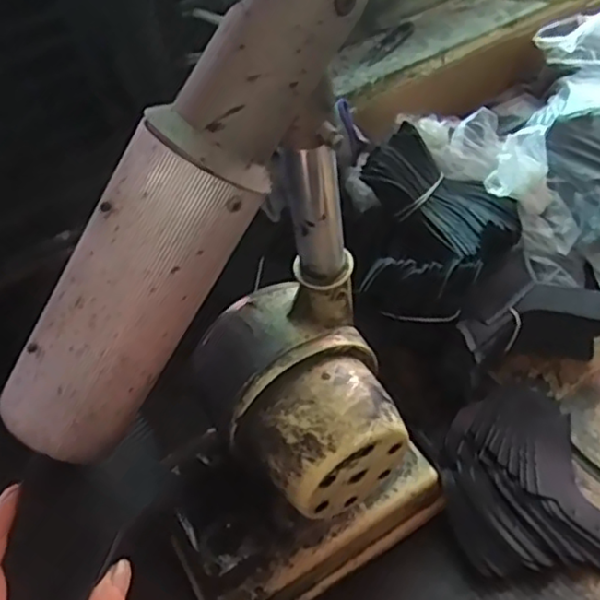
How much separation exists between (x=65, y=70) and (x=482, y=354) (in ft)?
1.43

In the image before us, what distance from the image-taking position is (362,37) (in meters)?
0.81

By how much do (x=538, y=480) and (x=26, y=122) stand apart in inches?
20.77

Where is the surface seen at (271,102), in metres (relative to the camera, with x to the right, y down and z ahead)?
(-0.012, -0.083, 0.271)

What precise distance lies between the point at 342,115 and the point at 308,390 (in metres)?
0.30

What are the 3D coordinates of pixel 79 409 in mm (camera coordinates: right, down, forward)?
(-104, 51, 310)

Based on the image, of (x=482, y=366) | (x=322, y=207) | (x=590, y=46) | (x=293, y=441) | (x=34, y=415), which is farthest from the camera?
(x=590, y=46)

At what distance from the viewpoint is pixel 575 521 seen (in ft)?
1.76

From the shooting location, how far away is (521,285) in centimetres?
63.3

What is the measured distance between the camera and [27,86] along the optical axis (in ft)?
1.74

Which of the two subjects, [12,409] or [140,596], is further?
[140,596]

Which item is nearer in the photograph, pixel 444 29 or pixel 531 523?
pixel 531 523

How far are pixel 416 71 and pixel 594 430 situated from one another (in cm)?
46.7

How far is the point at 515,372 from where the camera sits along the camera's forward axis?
25.66 inches

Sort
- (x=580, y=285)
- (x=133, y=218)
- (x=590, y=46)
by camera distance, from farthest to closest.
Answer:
(x=590, y=46), (x=580, y=285), (x=133, y=218)

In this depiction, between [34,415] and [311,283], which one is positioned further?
[311,283]

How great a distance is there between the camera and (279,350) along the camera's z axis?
0.43 meters

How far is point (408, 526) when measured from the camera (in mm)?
539

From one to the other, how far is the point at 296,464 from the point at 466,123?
0.44 metres

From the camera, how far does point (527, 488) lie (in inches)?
21.69

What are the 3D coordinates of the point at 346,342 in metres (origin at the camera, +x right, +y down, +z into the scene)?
(0.033, 0.030, 0.459)

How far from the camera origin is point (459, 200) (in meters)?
0.65

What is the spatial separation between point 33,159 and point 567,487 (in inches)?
21.05
